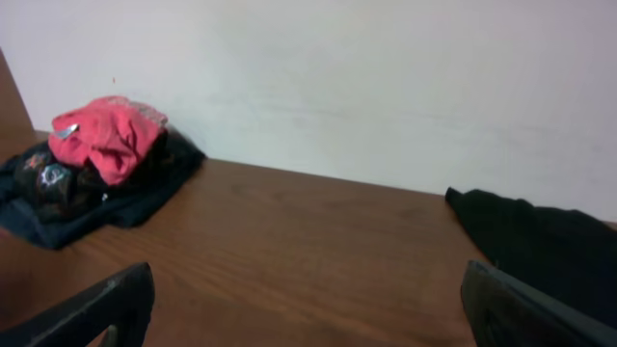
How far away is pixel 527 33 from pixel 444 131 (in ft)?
0.592

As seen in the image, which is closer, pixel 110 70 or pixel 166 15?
pixel 166 15

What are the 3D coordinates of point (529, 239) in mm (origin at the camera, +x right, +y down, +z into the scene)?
(343, 103, 474)

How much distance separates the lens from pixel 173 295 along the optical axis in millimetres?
394

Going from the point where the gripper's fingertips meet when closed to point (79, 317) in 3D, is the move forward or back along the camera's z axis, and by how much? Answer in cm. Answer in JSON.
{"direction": "back", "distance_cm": 2.8}

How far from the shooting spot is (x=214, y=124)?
2.283 ft

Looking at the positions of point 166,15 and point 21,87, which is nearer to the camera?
point 166,15

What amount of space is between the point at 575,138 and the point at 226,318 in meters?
0.579

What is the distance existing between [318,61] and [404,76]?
0.500 ft

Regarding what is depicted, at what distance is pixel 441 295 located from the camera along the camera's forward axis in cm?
39.8

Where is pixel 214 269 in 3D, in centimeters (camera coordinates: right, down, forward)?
(-12.6, 13.5, 43.2)

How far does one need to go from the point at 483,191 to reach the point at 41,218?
2.431 ft

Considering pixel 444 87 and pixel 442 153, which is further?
pixel 442 153

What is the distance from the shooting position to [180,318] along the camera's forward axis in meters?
0.365

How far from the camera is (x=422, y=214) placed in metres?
0.552

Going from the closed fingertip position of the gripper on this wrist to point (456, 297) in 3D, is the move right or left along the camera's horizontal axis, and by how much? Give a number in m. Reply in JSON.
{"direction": "right", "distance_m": 0.192}

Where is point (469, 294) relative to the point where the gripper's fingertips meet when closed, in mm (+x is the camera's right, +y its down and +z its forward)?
(48, 1, -4)

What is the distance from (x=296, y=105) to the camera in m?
0.613

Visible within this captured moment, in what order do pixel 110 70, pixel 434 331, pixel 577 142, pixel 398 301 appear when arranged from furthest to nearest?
1. pixel 110 70
2. pixel 577 142
3. pixel 398 301
4. pixel 434 331

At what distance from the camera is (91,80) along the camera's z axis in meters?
0.757

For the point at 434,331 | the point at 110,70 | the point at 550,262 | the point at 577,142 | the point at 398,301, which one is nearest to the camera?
the point at 434,331

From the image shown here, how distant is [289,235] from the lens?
1.635ft

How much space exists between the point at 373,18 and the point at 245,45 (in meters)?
0.241

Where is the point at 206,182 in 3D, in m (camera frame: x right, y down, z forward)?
(-0.202, 0.022, 0.639)

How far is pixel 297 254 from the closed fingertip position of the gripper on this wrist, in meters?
0.375

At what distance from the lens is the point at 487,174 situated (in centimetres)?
55.6

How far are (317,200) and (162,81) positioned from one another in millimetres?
437
